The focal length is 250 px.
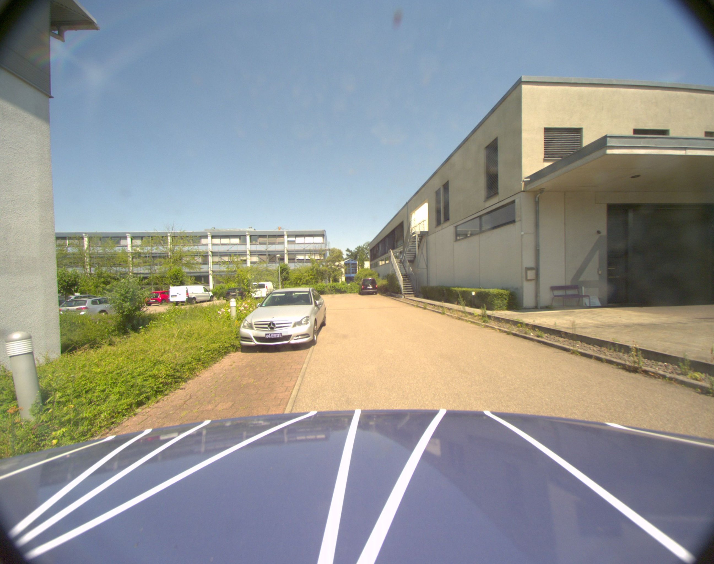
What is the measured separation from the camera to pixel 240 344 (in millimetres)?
5676

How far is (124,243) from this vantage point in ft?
129

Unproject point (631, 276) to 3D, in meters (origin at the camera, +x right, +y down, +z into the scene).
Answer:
(11.59, -0.35, 10.63)

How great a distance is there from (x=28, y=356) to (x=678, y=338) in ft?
48.0

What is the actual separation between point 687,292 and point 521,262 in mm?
8124

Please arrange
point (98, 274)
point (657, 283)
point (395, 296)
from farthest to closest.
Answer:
1. point (98, 274)
2. point (395, 296)
3. point (657, 283)

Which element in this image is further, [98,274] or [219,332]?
[98,274]

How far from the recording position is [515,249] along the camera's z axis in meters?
10.4

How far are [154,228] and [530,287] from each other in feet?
135

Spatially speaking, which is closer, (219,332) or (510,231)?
(219,332)

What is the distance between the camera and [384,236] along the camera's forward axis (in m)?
38.4

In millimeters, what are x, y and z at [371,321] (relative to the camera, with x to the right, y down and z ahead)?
(561, 1538, 10500)

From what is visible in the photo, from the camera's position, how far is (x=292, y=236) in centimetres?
4143

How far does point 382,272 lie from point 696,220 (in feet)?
106

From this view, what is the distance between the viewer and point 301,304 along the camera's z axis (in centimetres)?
793

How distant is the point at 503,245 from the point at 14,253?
15.0m

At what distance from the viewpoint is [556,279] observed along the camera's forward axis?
10.1 m

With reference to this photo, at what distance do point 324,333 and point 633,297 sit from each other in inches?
530

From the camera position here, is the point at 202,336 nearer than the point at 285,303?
Yes

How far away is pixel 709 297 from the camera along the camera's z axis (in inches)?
427

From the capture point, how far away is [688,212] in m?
11.0

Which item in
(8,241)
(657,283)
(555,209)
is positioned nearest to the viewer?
(8,241)

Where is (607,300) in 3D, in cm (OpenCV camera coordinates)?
(1025, 63, 1033)
